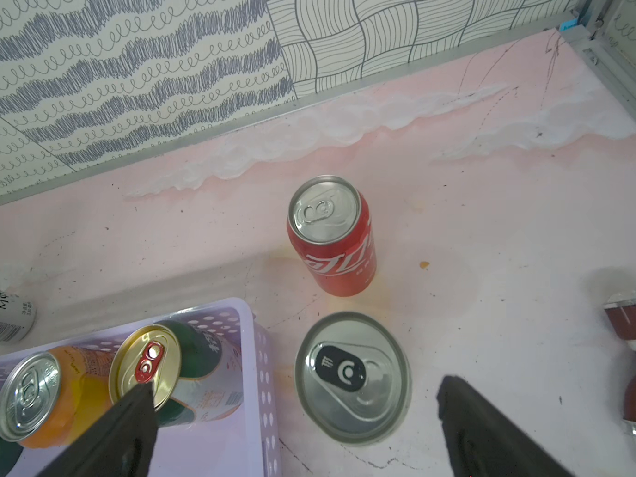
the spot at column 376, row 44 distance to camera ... 0.414m.
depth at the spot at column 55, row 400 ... 0.210m.
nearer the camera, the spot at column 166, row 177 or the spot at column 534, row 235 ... The spot at column 534, row 235.
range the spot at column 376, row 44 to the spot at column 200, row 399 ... 0.432m.
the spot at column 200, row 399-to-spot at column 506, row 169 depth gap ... 0.118m.
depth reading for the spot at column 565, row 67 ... 0.368m.
